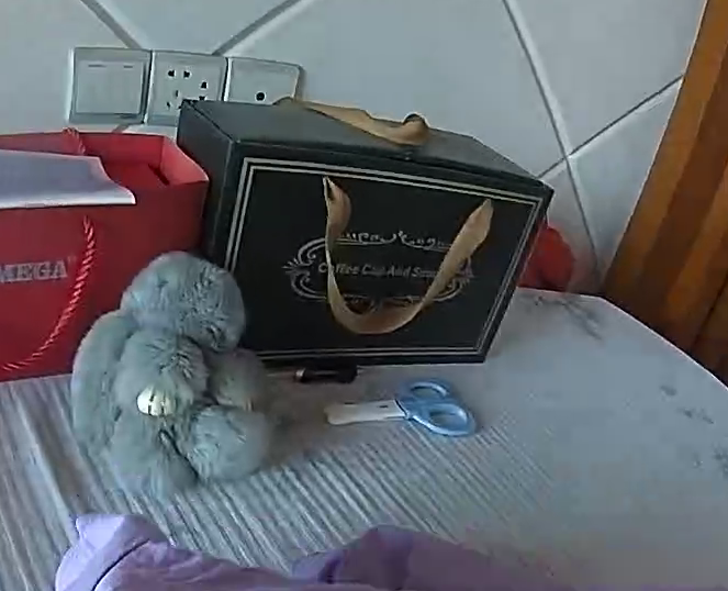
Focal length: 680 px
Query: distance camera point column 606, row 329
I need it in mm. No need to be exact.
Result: 818
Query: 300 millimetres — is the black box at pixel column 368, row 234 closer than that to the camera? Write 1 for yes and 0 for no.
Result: 0
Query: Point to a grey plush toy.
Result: column 170, row 388
